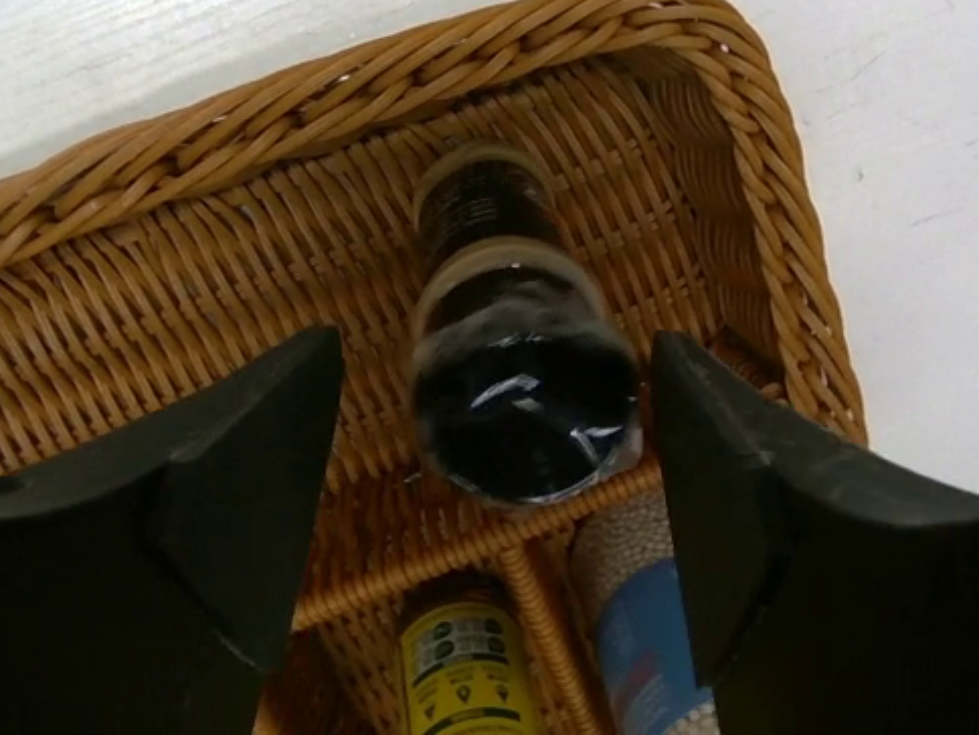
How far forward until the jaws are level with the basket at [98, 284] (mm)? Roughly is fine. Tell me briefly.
Something like 55 mm.

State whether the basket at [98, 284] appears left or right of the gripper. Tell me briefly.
Left, as far as I can tell.

